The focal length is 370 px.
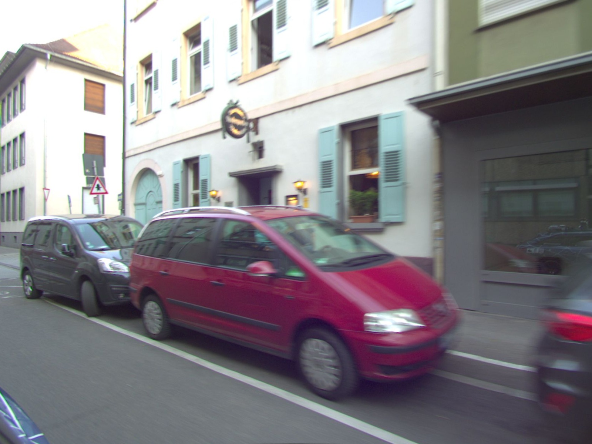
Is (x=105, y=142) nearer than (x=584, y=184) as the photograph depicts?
No

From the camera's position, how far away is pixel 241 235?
4533 millimetres

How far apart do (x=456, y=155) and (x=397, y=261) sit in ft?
9.90

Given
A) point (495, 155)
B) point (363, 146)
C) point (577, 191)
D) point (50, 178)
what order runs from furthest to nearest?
point (50, 178) → point (577, 191) → point (363, 146) → point (495, 155)

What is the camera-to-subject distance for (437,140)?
20.3ft

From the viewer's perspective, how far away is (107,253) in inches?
255

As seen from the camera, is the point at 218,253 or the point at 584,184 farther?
the point at 584,184

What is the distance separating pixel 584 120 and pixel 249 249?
4665 mm

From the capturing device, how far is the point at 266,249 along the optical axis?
5629 millimetres

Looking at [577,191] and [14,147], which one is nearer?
[577,191]

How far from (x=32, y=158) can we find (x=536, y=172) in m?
26.1

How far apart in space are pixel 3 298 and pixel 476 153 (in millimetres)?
9781

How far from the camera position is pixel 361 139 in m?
7.94

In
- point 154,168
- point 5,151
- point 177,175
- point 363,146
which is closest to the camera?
point 363,146

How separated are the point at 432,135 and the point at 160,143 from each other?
907 cm

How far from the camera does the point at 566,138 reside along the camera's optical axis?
4973 mm

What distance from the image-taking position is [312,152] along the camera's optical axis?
800 centimetres

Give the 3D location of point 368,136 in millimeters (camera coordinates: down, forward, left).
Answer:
(-1672, 7429, -1464)

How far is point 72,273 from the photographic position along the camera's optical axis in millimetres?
6572

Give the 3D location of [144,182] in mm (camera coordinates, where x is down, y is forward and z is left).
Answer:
(-1387, 13427, 5515)

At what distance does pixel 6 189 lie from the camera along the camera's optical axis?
27054mm

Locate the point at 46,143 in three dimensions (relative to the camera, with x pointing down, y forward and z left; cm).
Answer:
(-461, 2241, 1508)

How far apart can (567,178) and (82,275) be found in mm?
11122
